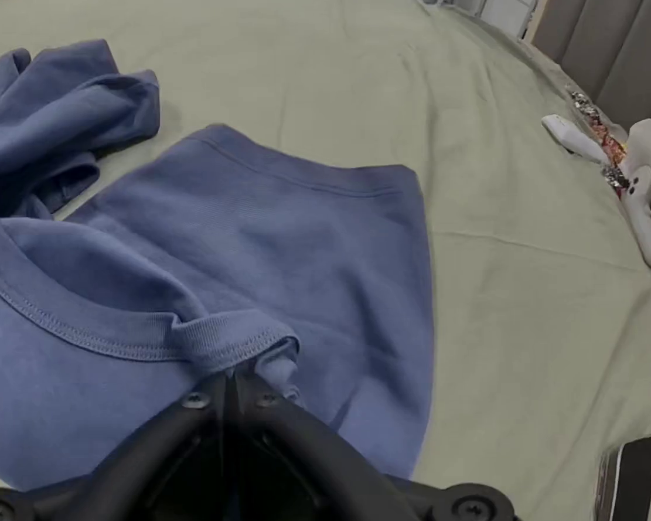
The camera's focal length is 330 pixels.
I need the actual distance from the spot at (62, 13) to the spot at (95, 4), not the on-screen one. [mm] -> Estimated: 54 mm.
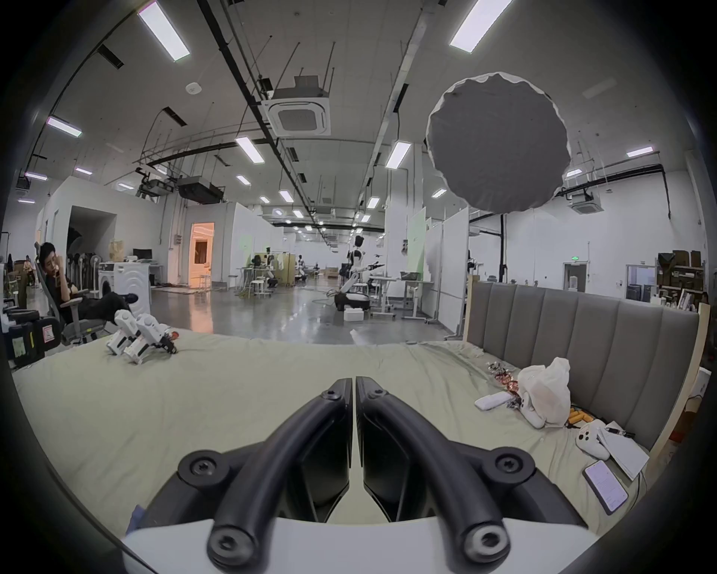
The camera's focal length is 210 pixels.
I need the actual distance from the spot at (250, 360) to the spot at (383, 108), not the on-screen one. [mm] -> Estimated: 5645 mm.
